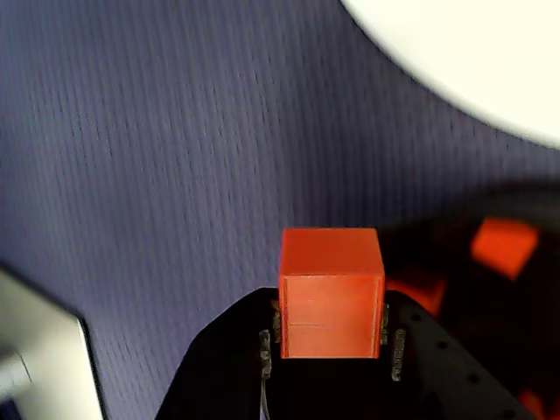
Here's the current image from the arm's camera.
Looking at this photo, is the point at [453, 129] or the point at [242, 109] farther from where the picture was taken?
point at [242, 109]
What is the distance between the camera and the point at [231, 116]? In cm, please. A rough figure will do. Number only.
22
Which object has the greater depth, the point at [504, 150] or the point at [241, 140]?
point at [241, 140]
What's the spatial distance between the point at [453, 129] and the point at [248, 214]? In cm, please. A rough figure will do. Number only.
10
